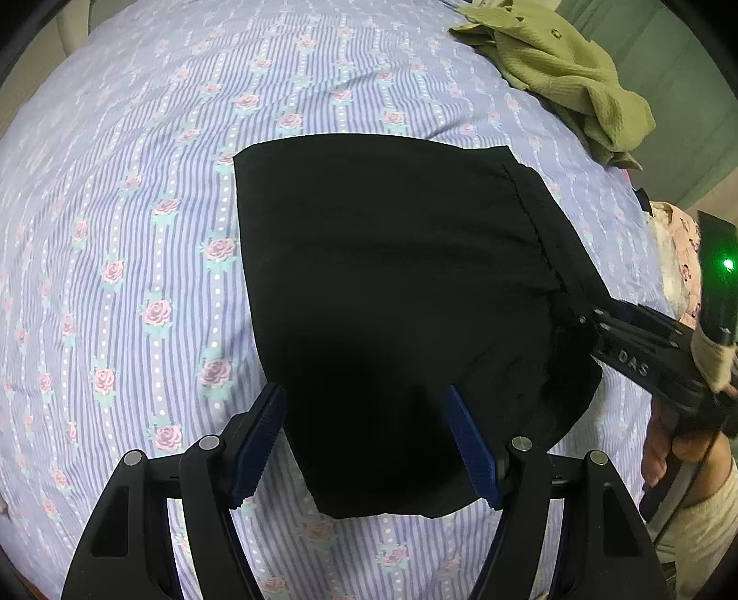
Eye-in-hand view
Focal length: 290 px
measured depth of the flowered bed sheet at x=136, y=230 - 16.8 cm
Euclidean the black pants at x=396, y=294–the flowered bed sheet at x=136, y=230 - 21.1 cm
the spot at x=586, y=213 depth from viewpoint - 29.4 cm
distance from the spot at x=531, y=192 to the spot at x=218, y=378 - 31.8 cm
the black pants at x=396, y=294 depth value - 19.0 cm
